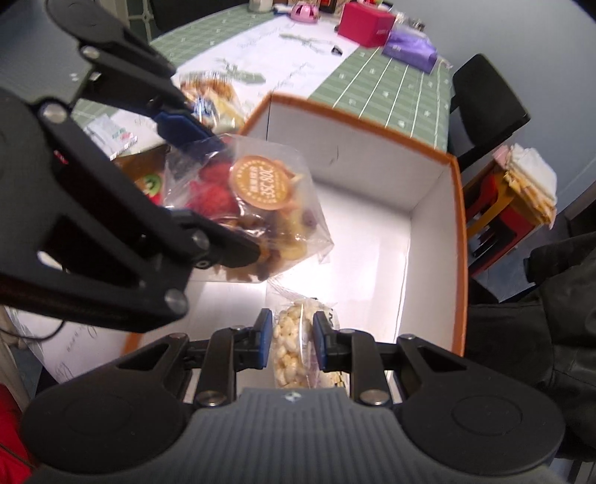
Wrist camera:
The camera is separated from point (502, 356) by 409 millimeters.
The 3D distance between point (380, 49) and the fruit bag at (257, 209) comes to 808 millimeters.
The image puts point (463, 117) at a depth of 576 millimeters.
Seen from the camera, the fruit bag at (257, 209) lies at a depth of 121 millimeters.
